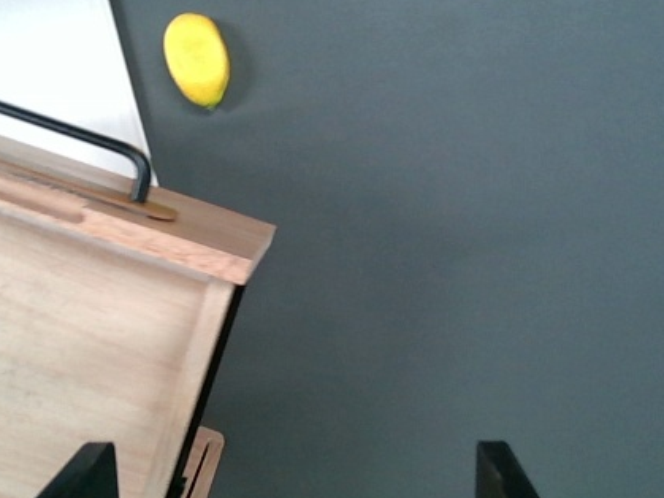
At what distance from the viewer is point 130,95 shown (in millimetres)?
594

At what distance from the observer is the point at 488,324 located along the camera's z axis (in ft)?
2.153

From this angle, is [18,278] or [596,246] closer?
[18,278]

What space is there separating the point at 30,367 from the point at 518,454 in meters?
0.529

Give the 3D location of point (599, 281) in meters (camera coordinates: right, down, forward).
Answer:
(0.284, 0.035, 0.648)

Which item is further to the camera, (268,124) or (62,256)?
(268,124)

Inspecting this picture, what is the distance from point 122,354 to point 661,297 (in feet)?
1.822

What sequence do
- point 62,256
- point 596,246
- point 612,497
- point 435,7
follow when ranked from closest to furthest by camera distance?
point 62,256 < point 435,7 < point 596,246 < point 612,497

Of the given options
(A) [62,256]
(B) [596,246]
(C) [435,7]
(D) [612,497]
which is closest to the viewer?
(A) [62,256]

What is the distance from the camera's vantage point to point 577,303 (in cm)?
65.3

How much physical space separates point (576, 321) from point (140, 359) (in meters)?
0.471

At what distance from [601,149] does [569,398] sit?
0.274 metres

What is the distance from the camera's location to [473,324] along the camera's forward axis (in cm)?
65.6

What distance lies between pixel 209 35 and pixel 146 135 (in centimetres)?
12.2

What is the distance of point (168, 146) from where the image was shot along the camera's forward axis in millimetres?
607

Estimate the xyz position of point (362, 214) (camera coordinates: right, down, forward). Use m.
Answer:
(0.031, -0.035, 0.627)

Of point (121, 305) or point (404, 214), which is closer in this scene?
point (121, 305)

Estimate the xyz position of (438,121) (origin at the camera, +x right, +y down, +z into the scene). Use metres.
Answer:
(0.106, -0.127, 0.608)

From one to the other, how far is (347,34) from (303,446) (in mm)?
442

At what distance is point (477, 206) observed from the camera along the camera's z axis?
62.8 centimetres

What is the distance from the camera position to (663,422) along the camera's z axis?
2.253 ft

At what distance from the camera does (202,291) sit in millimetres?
373

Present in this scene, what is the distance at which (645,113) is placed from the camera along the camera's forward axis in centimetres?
61.0
